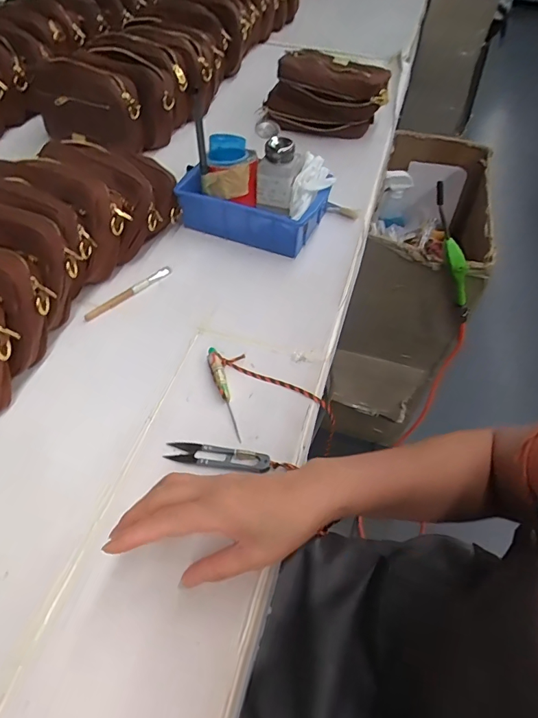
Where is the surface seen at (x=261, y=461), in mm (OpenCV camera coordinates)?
(-7, 98, 416)

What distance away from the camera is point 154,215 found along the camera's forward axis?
57.7 centimetres

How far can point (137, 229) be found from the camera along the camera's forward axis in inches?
22.52

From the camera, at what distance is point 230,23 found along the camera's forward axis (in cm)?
96.2

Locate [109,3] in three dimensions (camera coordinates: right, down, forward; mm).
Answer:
(-378, -842, 1035)

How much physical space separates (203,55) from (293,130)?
0.708 feet

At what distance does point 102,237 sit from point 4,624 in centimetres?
41.6

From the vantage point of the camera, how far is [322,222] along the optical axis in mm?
656

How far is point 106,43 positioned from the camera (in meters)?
0.780

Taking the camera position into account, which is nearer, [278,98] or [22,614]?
[22,614]

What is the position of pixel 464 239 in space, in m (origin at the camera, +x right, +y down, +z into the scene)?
(0.461, -0.282, 1.027)

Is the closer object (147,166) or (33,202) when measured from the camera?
(33,202)

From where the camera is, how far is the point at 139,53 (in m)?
0.755

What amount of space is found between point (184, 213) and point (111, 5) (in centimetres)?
77.2

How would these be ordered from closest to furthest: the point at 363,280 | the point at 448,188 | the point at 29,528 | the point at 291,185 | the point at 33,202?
the point at 29,528
the point at 33,202
the point at 291,185
the point at 363,280
the point at 448,188

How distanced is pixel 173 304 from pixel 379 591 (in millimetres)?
438

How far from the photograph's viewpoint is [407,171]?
1.009 meters

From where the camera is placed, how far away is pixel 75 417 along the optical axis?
0.483 meters

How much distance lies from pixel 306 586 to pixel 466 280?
549 millimetres

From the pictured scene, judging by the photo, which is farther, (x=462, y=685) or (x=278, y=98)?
(x=278, y=98)

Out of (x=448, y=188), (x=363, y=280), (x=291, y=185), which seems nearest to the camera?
(x=291, y=185)

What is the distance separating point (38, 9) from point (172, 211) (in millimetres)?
662

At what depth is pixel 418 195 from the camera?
1019 mm
